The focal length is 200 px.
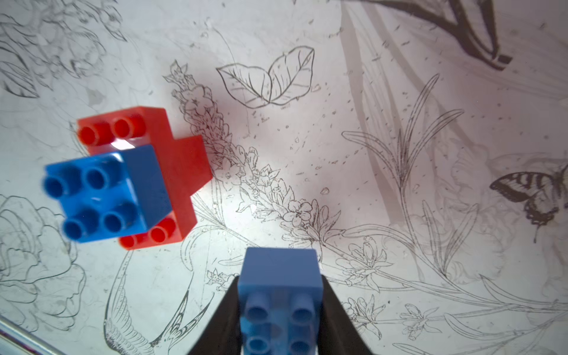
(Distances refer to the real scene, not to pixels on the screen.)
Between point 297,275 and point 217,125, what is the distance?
110 mm

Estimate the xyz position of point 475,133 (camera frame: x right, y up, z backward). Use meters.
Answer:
(0.142, 0.027, -0.145)

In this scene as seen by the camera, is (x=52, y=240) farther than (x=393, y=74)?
Yes

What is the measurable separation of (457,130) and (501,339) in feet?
0.644

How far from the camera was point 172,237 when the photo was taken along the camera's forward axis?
0.333 ft

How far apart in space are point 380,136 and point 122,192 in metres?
0.154

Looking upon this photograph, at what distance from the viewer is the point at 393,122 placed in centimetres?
14.3

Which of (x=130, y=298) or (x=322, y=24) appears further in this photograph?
(x=130, y=298)

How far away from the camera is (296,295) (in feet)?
0.239

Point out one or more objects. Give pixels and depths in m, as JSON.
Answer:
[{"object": "loose blue brick", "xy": [280, 291], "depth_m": 0.073}]

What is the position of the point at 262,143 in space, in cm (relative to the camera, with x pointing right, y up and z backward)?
(-1.2, 2.1, -14.8)

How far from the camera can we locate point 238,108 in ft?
0.467

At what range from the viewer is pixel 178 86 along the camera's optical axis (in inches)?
5.49

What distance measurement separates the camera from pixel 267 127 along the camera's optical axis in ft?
0.477

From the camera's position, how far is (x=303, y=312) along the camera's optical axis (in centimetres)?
7.2

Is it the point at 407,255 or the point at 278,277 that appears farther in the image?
the point at 407,255

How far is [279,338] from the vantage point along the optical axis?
7.7 cm
